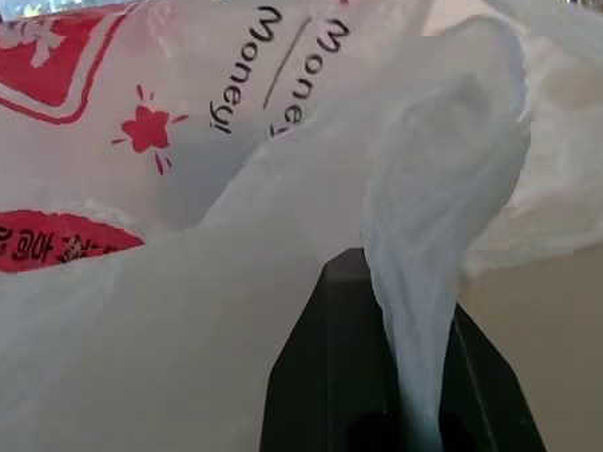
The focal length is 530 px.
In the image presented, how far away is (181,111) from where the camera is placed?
0.20 m

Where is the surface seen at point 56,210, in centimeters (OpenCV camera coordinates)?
(-8.9, -0.6, 19.5)

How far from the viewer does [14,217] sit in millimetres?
192

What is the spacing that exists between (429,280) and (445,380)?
0.044 ft

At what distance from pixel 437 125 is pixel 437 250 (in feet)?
0.07

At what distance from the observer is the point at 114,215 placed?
0.646ft

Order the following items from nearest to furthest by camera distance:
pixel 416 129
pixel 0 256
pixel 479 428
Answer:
pixel 479 428 → pixel 416 129 → pixel 0 256

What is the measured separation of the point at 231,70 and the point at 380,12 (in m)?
0.06

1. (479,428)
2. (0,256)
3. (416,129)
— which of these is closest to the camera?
(479,428)

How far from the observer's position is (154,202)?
19.7 cm

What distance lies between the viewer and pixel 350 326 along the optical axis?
0.07m

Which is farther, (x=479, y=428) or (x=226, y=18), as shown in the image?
(x=226, y=18)

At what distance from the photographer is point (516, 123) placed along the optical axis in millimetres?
83

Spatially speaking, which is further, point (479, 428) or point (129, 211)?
point (129, 211)

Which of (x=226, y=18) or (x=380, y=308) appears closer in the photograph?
(x=380, y=308)

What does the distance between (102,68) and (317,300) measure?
16.1cm

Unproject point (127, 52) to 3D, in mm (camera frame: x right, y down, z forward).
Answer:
(-64, -64, 197)

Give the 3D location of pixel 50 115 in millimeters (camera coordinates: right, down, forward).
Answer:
(-93, -41, 197)

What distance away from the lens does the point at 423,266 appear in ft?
0.23

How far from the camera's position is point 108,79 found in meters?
0.20

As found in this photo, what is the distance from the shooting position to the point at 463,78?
3.34 inches

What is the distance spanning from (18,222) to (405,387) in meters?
0.17
